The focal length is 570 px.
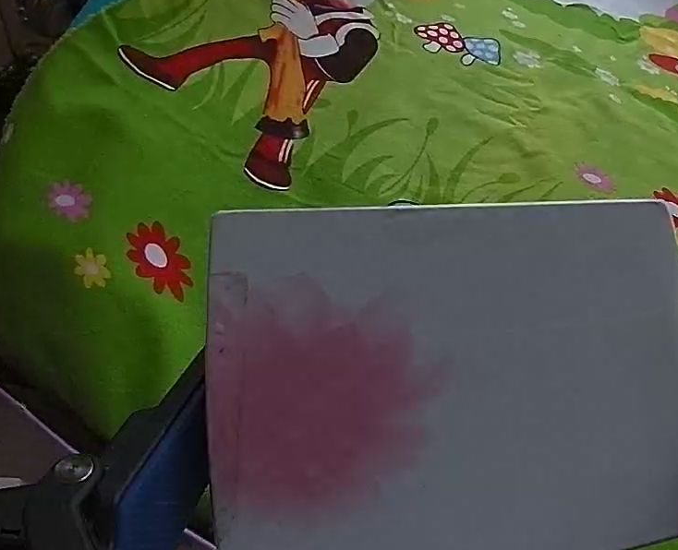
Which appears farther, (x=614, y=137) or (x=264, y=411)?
(x=614, y=137)

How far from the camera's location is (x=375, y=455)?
88 millimetres

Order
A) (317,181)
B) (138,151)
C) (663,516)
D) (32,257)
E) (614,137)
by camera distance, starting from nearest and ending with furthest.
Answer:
(663,516)
(32,257)
(138,151)
(317,181)
(614,137)

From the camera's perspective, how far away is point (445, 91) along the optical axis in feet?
1.099

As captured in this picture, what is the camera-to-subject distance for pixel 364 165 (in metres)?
0.292

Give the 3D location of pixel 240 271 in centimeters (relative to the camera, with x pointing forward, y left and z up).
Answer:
(9.8, 1.7, 0.0)

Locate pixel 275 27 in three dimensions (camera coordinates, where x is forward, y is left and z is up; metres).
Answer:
(0.328, 0.044, 0.150)

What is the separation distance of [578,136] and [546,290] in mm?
270

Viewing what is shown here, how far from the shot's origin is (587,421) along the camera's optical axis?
86 millimetres

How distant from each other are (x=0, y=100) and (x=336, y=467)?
27.63 inches

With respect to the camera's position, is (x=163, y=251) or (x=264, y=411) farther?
(x=163, y=251)

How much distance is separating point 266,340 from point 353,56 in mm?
293

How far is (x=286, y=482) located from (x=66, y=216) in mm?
190

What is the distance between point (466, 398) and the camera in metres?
0.089

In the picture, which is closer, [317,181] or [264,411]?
[264,411]

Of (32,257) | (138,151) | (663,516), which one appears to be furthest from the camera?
(138,151)

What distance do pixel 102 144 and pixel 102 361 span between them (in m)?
0.099

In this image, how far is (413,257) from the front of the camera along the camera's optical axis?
9.6 cm

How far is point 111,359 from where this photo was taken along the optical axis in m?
0.219

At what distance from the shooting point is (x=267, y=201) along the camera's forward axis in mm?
279

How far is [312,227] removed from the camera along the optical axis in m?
0.099

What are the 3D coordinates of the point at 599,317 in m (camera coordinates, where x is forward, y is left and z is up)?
(0.091, -0.044, -0.008)

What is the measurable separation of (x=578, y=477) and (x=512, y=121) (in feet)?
0.923
